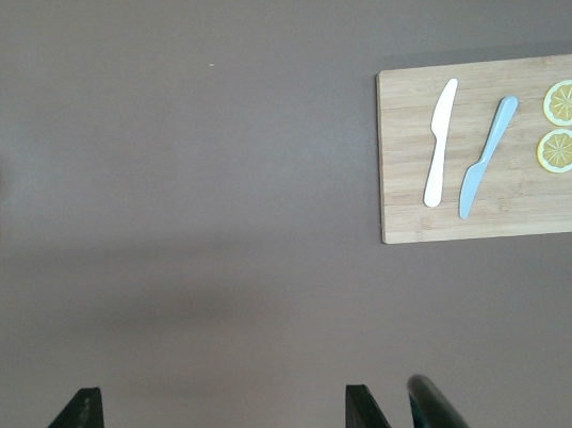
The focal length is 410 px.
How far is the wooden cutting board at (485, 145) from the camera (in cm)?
56.9
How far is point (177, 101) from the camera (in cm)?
58.5
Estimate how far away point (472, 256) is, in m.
0.596
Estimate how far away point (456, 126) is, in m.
0.567
